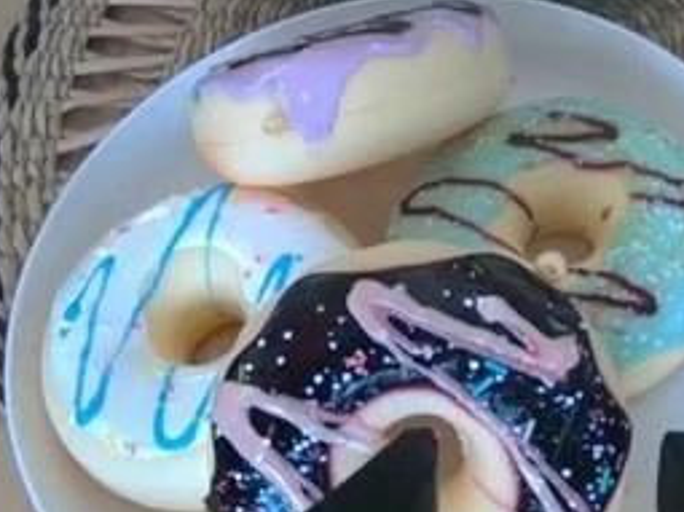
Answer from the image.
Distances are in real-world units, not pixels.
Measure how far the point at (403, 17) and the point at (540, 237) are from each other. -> My estimate is 0.061 m.
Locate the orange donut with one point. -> I can't spot any orange donut.
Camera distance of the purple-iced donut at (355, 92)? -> It's 0.207 m away.
